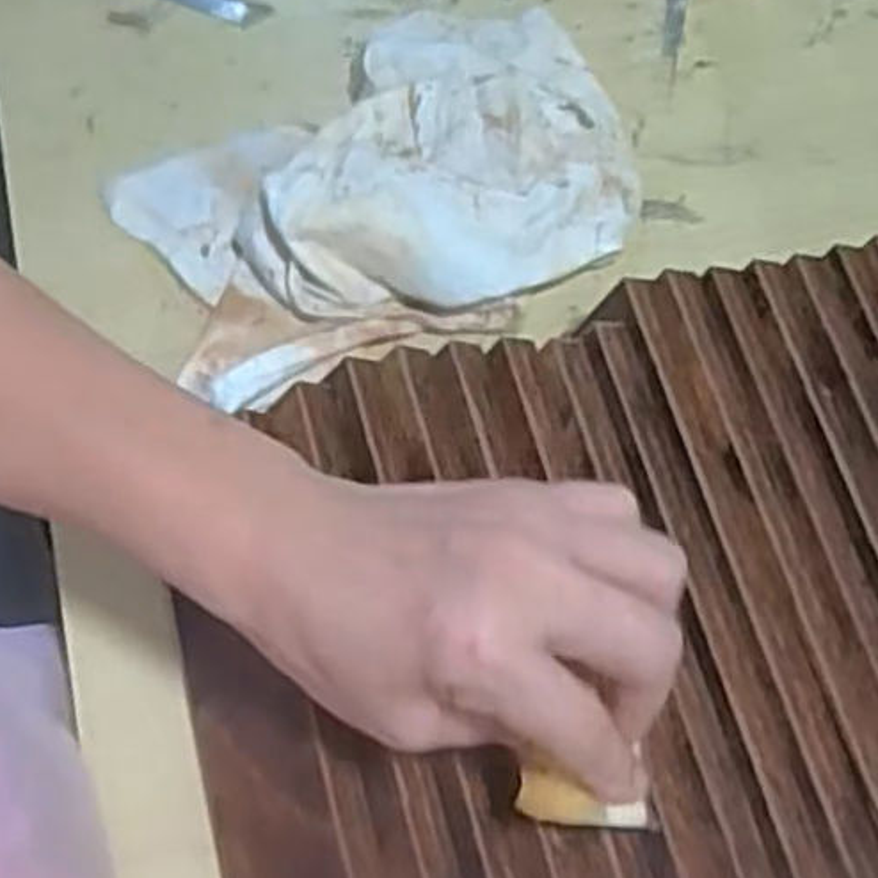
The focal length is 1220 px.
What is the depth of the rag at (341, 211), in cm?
53.5
